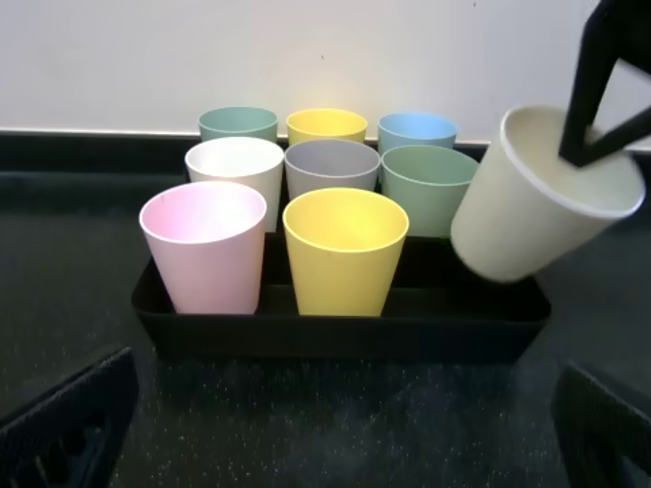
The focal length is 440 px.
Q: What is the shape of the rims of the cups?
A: Circular.
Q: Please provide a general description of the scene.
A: Several cups in pastel colours are arranged in rows in and around a black tray on a dark, speckled surface. A whitish cup is tilted at the right, with a black gripper-like part at its rim. A plain pale wall stands in the background.
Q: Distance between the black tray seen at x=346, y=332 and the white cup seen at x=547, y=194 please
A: Close to 133 mm.
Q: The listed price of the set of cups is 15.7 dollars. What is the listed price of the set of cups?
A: The listed price of the set of cups is 15.7 dollars.
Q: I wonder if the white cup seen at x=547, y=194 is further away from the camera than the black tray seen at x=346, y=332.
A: no
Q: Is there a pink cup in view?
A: Yes, there is.
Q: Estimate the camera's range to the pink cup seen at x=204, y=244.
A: About 241 mm.
